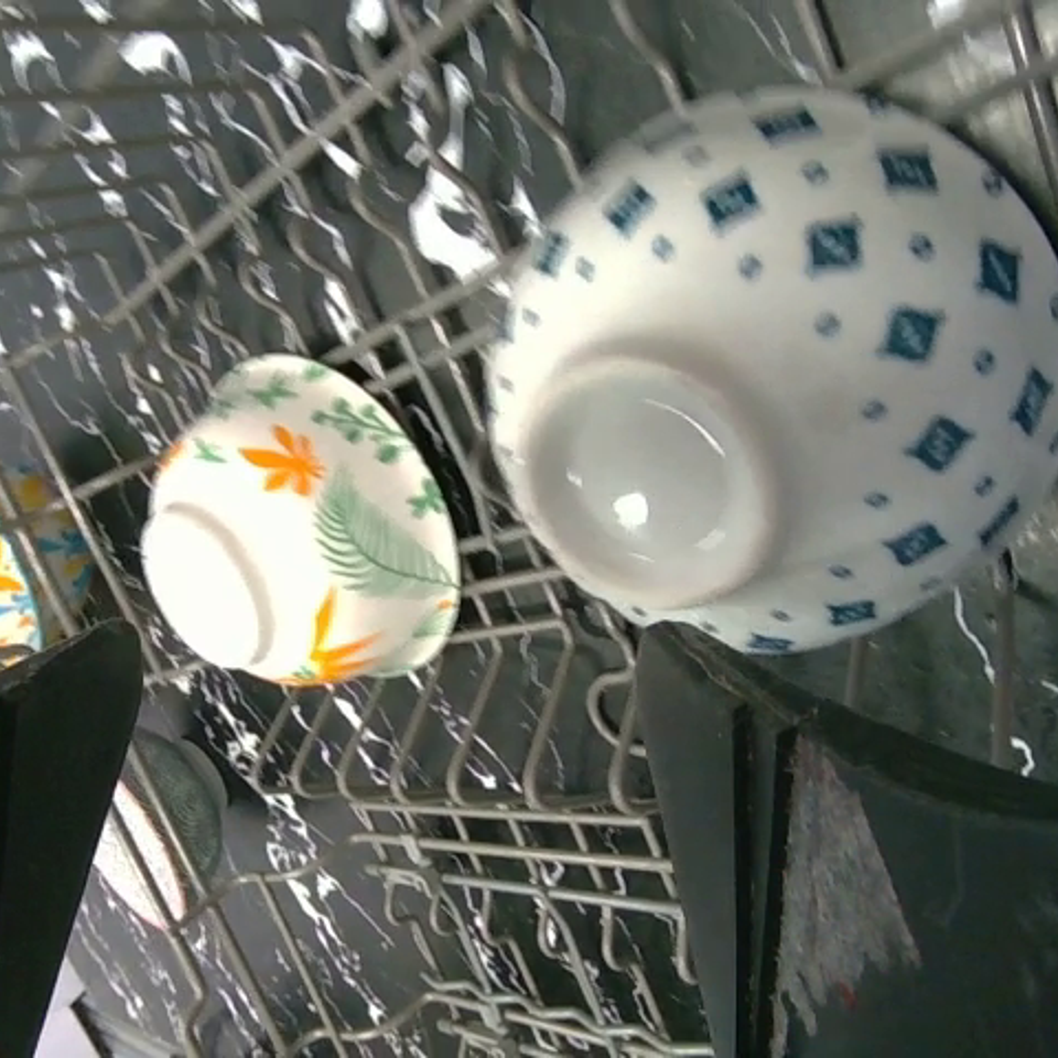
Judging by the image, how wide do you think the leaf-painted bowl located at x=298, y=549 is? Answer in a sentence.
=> The leaf-painted bowl located at x=298, y=549 is roughly 100 millimeters across.
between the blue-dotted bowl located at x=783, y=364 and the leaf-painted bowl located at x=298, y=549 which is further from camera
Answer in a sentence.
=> Of the blue-dotted bowl located at x=783, y=364 and the leaf-painted bowl located at x=298, y=549, the one farther from the camera is the leaf-painted bowl.
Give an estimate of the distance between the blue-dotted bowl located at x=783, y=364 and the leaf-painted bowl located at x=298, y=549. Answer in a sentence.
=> Measured in 3D, the distance from the blue-dotted bowl located at x=783, y=364 to the leaf-painted bowl located at x=298, y=549 is 151 millimeters.
